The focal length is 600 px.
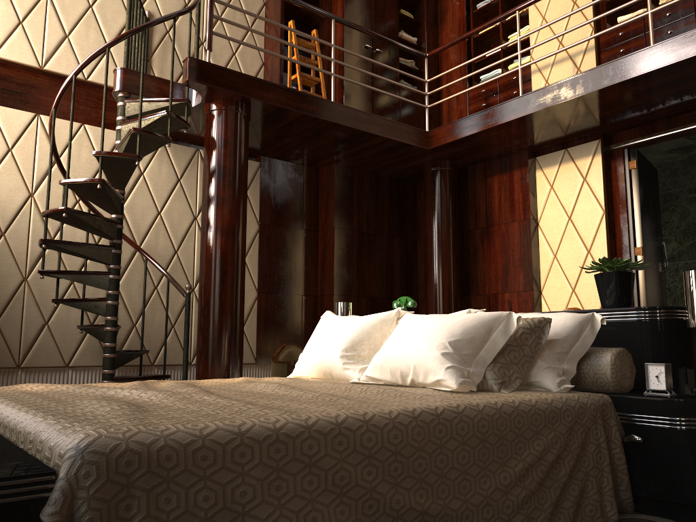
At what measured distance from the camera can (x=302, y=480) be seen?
3.80 feet

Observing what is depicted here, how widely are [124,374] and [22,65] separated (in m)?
2.31

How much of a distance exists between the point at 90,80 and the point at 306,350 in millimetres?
3181

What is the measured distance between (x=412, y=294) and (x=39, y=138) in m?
3.52

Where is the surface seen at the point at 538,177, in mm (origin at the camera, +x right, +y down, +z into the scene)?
(1632, -713, 5158)

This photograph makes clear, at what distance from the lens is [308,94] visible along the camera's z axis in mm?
4438

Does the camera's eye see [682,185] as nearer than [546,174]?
No

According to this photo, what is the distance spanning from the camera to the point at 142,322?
169 inches

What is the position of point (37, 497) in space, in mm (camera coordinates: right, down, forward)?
(-468, 356, 907)

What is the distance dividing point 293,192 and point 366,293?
3.78 ft

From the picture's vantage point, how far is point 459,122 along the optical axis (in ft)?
16.2

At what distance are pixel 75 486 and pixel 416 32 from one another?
6242mm

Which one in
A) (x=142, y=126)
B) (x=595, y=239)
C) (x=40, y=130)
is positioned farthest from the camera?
(x=595, y=239)

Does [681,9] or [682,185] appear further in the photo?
[682,185]

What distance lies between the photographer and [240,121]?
4.17m

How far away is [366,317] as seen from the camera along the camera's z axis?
2.36 meters

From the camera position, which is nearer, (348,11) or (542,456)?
(542,456)

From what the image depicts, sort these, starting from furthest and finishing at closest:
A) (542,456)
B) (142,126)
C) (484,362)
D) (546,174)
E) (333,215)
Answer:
(333,215) > (546,174) > (142,126) > (484,362) > (542,456)

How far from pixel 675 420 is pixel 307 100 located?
3363 millimetres

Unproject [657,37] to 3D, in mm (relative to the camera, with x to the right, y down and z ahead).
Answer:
(2321, -1674, 4518)

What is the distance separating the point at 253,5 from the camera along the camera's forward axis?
5487 mm

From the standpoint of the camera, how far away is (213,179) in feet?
13.4

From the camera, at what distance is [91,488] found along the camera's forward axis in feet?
3.02
